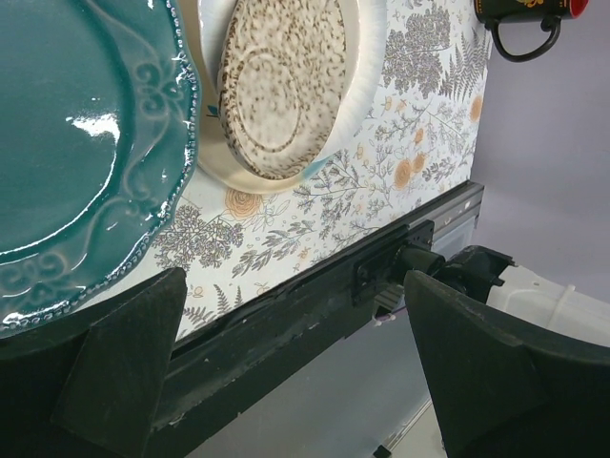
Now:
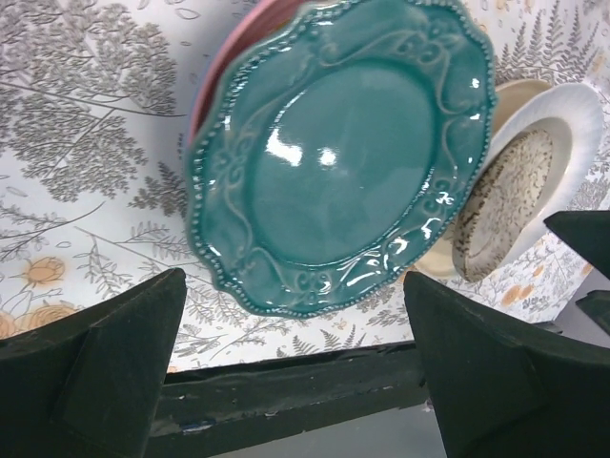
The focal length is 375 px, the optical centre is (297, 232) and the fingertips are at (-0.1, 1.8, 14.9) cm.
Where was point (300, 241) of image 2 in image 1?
out of view
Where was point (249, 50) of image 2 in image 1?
out of view
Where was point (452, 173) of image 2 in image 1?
[148, 51]
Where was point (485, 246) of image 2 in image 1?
[297, 130]
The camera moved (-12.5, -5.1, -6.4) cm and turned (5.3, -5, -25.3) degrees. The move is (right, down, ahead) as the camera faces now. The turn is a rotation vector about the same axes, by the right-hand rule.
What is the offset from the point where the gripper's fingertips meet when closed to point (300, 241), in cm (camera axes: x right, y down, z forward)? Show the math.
In image 1: out of view, so can't triangulate
Depth by eye ≈ 23.9 cm
Right of the camera = (x − centre x) × depth / focal length = (300 − 297) × 23.9 / 375 = 0.2 cm
Down from the camera = (y − centre y) × depth / focal length = (241 − 232) × 23.9 / 375 = 0.6 cm
From the fingertips = (right, down, depth) − fingertips = (0.2, 0.6, 23.9) − (-0.1, 1.8, 14.9) = (0.3, -1.2, 9.0) cm
Between the fingers? no
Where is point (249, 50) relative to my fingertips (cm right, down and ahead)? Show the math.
In image 1: out of view, so can't triangulate
Depth by eye ≈ 14.9 cm
Right of the camera = (x − centre x) × depth / focal length = (249 − 297) × 14.9 / 375 = -1.9 cm
Down from the camera = (y − centre y) × depth / focal length = (50 − 232) × 14.9 / 375 = -7.2 cm
From the fingertips = (right, down, depth) − fingertips = (-1.9, -7.2, 14.9) − (-0.1, 1.8, 14.9) = (-1.8, -9.0, 0.0) cm
Between the fingers? no
